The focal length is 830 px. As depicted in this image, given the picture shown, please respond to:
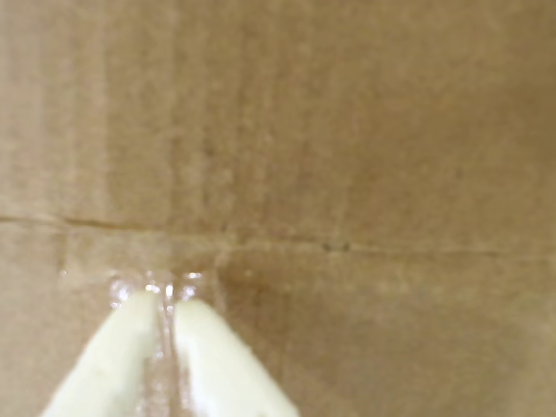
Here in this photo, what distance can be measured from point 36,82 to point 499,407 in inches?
2.89

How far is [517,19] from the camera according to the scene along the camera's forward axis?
3.71 inches

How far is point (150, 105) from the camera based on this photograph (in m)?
0.094

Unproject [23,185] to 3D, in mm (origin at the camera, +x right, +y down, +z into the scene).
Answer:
(-30, -3, 95)

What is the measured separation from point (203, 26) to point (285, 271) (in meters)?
0.031

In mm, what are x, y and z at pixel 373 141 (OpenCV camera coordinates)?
(11, -8, 97)

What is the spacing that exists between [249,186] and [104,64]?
22 mm

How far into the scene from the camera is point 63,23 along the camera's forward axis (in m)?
0.090

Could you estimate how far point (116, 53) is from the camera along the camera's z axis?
9.2cm

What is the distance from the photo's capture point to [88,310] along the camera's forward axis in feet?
0.330

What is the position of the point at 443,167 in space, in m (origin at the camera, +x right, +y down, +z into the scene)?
(0.020, -0.005, 0.099)

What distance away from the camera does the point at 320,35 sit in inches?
3.65

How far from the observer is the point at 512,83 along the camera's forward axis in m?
0.096

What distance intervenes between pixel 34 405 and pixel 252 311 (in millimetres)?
31

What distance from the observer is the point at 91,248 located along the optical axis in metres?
0.098

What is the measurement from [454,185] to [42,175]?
49 mm

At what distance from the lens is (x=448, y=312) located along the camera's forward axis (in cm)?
10.5
